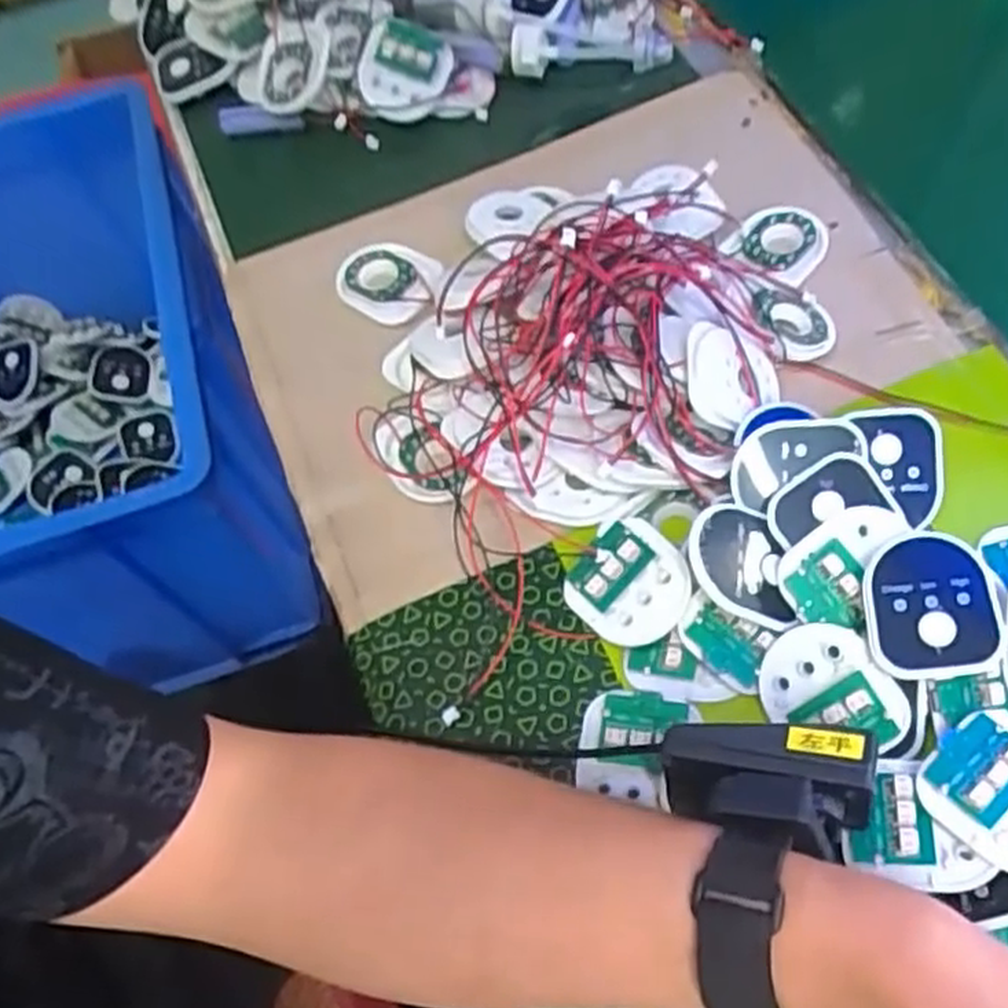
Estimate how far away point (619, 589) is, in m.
0.385
